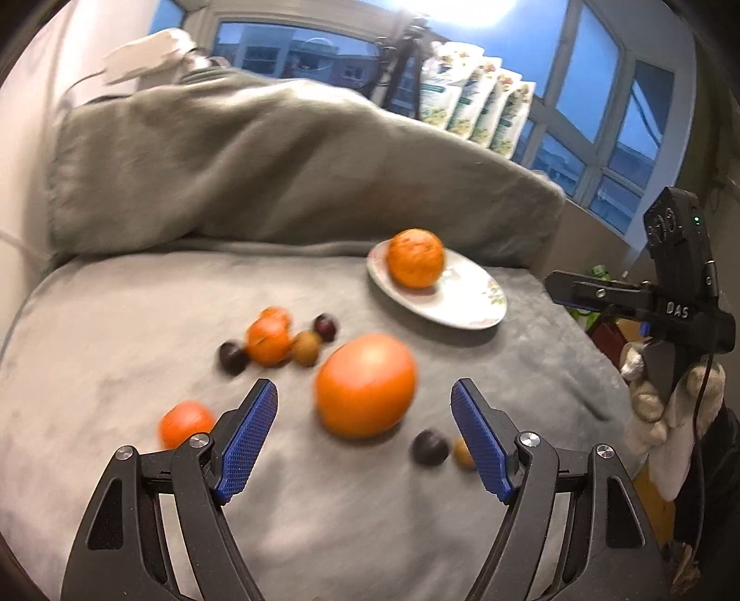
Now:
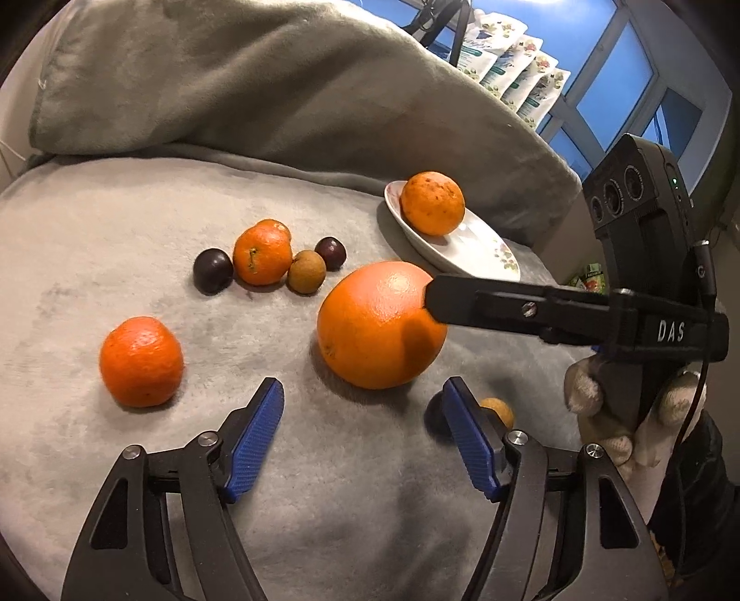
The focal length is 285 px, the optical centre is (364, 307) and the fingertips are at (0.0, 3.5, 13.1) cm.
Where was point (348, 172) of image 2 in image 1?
[338, 240]
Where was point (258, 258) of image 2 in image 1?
[265, 345]
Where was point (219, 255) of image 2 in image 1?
[235, 347]
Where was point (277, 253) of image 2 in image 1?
[279, 340]
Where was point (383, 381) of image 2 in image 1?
[371, 427]
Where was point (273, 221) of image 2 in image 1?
[274, 310]
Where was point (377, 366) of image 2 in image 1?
[366, 414]
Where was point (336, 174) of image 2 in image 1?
[328, 245]
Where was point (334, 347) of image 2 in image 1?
[331, 404]
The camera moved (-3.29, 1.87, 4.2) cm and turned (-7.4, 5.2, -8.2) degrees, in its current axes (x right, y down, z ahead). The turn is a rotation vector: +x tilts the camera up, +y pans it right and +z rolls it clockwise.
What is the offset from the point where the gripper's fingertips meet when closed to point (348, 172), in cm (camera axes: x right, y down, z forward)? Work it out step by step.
Match in image 1: (338, 240)
Lens distortion: small
Corrected for the turn = (338, 240) rotated by (7.4, -5.2, 8.2) degrees = (323, 194)
Parallax in x = 323 − 348 = -25 px
Pixels from centre = 323 − 364 = -41 px
Depth = (focal length × move right − pixels from centre × move ahead) / parallax = (285 × (-3.29) − (-41) × 4.2) / (-25) = (-937.65 − (-172.2)) / (-25) = -765.45 / (-25) = 30.6 cm
Right of the camera ≈ -1.8 cm
Down from the camera ≈ -15.8 cm
From the fingertips = (right, down, depth) − fingertips = (-1.8, -15.8, 30.6) − (0.0, 3.5, 13.1) = (-1.8, -19.3, 17.5) cm
Between the fingers? no
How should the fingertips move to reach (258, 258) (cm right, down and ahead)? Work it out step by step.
Match in image 1: (265, 345)
Lens distortion: too large to triangulate
Depth by eye ≈ 15.1 cm
Right of the camera ≈ -6.0 cm
Down from the camera ≈ -2.8 cm
From the fingertips = (right, down, depth) − fingertips = (-6.0, -2.8, 15.1) − (0.0, 3.5, 13.1) = (-6.0, -6.3, 2.0) cm
Between the fingers? no
